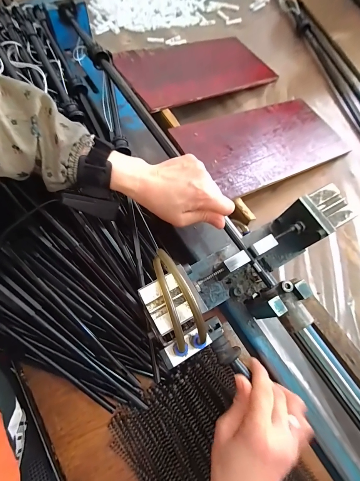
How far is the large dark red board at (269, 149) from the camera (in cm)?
45.9
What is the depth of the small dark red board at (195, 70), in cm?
51.4
